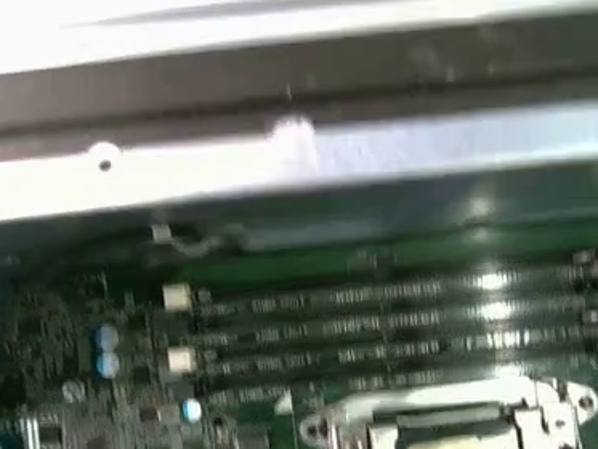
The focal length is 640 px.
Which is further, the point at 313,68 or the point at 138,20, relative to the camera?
the point at 138,20

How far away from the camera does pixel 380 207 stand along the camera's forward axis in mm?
198

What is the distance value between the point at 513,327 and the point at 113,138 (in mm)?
186

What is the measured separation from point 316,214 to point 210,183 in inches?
4.71

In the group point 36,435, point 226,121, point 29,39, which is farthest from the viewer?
point 29,39

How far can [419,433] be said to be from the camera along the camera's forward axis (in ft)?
0.707

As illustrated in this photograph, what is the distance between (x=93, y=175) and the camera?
76 mm

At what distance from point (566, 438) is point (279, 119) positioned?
18.9 cm

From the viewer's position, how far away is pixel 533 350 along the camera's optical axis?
22.7 centimetres

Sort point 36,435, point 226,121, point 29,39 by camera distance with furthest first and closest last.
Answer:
point 29,39 > point 36,435 > point 226,121

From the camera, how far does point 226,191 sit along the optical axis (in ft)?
0.254

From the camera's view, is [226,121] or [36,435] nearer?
[226,121]

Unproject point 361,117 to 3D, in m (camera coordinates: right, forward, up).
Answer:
(0.007, 0.080, 0.013)

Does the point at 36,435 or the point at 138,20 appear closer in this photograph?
the point at 36,435

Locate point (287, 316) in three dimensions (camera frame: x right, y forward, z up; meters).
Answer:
(-0.004, 0.224, -0.033)

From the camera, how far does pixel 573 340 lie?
229 millimetres

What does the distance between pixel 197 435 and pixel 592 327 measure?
0.466 ft

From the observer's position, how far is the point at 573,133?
0.268 feet

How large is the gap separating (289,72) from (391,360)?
16.3 centimetres

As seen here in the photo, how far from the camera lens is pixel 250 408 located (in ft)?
0.717

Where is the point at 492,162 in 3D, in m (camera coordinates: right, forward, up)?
(0.023, 0.081, 0.007)

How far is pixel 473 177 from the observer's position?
8.6 cm

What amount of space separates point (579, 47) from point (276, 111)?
0.038m
